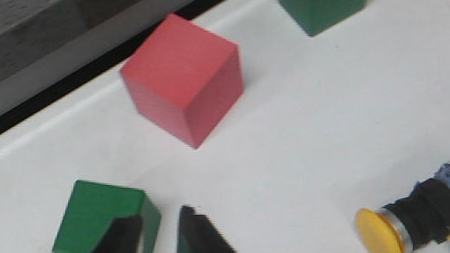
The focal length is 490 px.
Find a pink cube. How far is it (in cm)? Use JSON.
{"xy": [182, 76], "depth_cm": 32.8}
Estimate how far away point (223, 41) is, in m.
0.334
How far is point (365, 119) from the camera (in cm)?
34.7
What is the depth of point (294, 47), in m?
0.389
